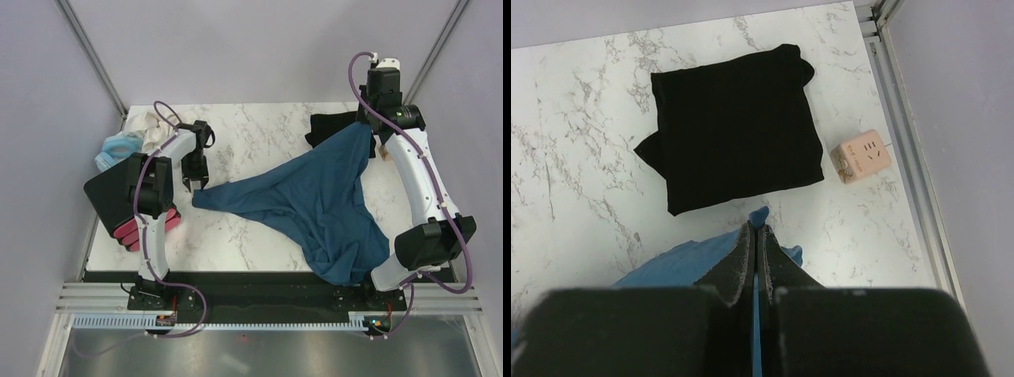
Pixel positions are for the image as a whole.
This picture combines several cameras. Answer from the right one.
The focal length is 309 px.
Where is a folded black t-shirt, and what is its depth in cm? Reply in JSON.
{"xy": [735, 138], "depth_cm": 42.8}
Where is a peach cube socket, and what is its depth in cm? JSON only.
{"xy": [860, 157], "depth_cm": 41.2}
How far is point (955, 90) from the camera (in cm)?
42.8
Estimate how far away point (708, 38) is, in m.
0.486
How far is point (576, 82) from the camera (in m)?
0.462
